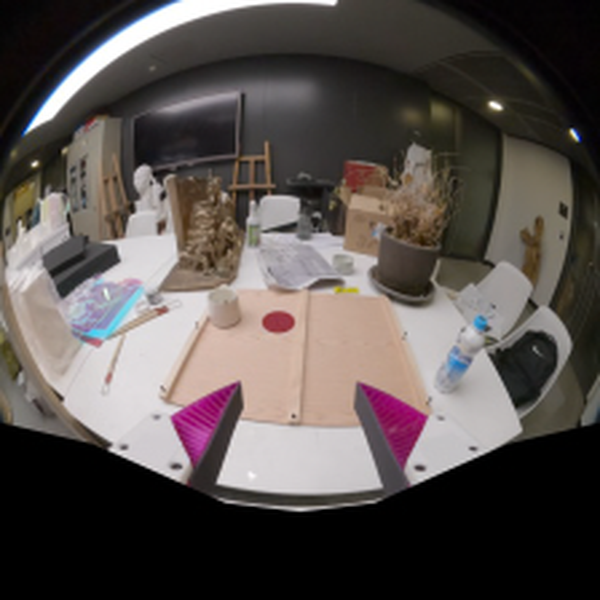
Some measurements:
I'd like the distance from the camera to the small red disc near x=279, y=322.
The depth is 0.637 m.

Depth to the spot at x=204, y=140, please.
Around 2.006 m.

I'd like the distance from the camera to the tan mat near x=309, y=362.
Around 0.525 m.

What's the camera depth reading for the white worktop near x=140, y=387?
It's 0.415 m away.

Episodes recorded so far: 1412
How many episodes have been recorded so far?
1412 episodes

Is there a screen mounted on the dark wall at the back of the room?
Yes, a large dark screen is mounted on the back wall.

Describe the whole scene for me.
A white table in what looks like an art room holds a tan wooden board with a red disc, a pale cup, papers, a water bottle and a potted dry plant. White chairs stand around it, and easels, a white bust and a wall-mounted screen are visible behind. Two gripper fingers with magenta inner faces reach in from the bottom.

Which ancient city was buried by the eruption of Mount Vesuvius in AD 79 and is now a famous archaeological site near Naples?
Pompeii

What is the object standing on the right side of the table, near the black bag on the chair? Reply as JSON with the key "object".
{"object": "plastic water bottle"}

